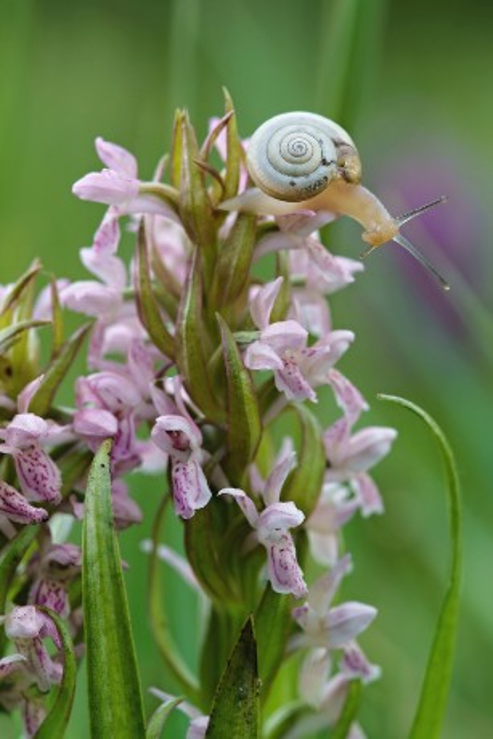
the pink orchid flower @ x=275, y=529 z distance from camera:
0.26 m
